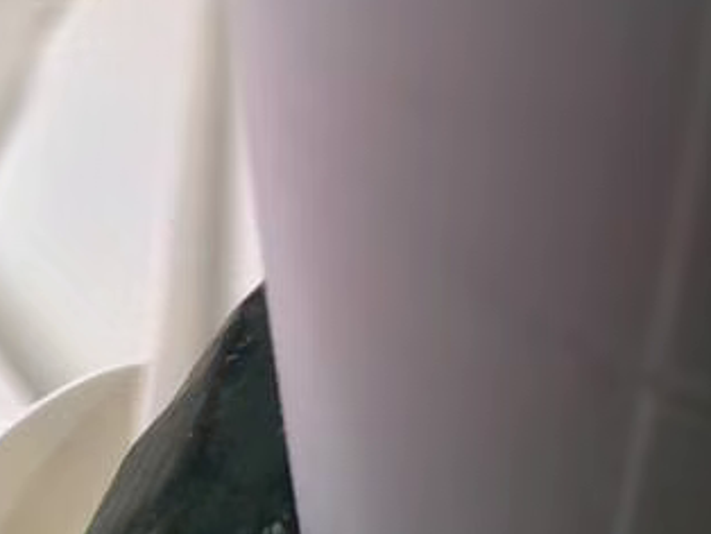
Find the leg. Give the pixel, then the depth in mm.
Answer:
(646,93), 42 mm

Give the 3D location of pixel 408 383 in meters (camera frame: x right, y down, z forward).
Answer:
(0.003, 0.007, 0.057)

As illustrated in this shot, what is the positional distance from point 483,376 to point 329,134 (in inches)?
0.66

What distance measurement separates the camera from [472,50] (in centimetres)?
4.4

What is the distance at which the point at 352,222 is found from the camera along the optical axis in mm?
55

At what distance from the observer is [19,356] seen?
0.633 feet

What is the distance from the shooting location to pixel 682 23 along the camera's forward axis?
0.131 ft

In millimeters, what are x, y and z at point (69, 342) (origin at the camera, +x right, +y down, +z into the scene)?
(-57, 15, 193)

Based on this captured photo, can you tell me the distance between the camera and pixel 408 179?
1.97 inches

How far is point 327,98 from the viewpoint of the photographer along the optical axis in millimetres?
51

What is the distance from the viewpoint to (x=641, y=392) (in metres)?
0.05

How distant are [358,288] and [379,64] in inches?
0.59

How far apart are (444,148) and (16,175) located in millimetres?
230

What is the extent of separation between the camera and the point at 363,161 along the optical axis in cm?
5.2
